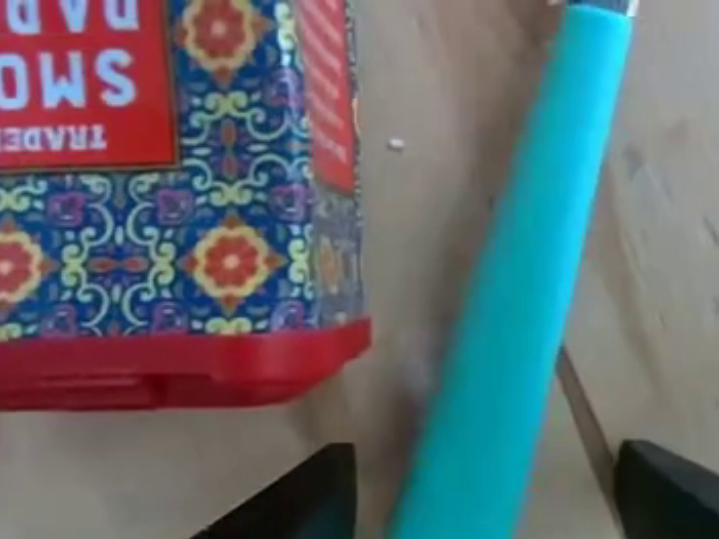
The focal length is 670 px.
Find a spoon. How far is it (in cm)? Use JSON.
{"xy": [484, 351], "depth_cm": 9.0}
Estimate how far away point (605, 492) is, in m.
0.107
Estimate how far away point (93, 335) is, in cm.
6.1
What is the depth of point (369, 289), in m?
0.104
